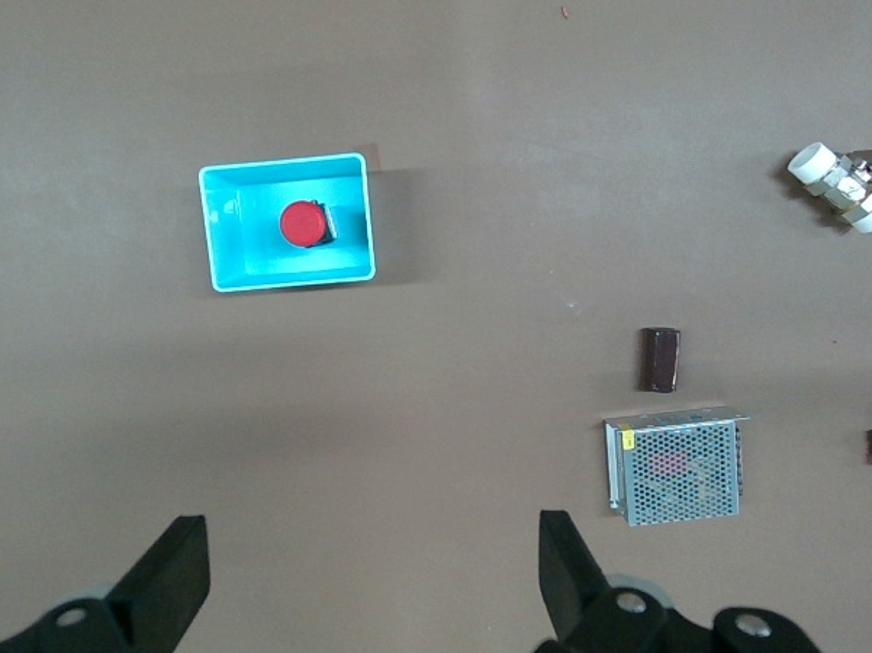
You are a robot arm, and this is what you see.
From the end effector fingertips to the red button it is 35.0 cm.
